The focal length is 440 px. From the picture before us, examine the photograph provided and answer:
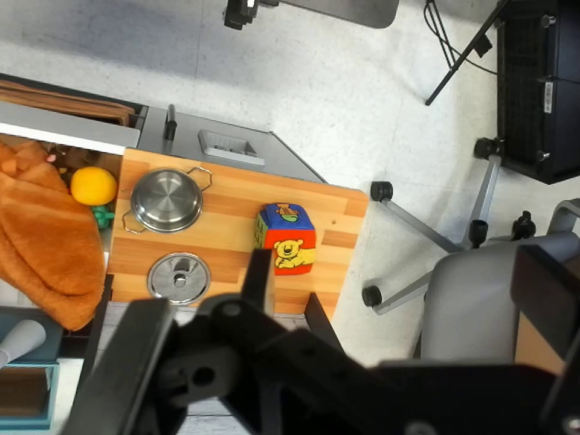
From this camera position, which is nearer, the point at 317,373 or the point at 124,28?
the point at 317,373

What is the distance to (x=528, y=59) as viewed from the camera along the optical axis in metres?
1.392

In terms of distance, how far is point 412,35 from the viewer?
136.7 centimetres

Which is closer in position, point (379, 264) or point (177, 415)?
point (177, 415)

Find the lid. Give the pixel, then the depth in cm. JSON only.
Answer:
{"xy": [179, 277], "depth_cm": 72.6}

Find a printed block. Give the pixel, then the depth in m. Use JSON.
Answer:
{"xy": [287, 238], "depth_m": 0.627}

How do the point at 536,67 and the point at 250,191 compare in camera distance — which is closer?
the point at 250,191

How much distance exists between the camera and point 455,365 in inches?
3.87

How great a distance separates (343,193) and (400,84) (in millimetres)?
822

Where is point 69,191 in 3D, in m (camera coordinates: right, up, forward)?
(-0.332, 0.040, 0.700)

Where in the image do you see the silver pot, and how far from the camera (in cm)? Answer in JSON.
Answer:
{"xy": [167, 200], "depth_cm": 64.6}

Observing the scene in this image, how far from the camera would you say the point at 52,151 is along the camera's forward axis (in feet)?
2.290

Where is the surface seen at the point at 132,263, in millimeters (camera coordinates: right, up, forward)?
(-243, -72, 709)

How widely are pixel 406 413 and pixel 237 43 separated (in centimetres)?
127.9

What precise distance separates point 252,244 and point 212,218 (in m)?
0.080

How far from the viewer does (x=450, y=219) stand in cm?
164.3

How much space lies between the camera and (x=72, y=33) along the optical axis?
3.753 feet

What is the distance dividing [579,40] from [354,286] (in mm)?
1123

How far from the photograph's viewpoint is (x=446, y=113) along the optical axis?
4.888 ft

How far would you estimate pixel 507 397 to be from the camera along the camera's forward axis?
0.086 metres
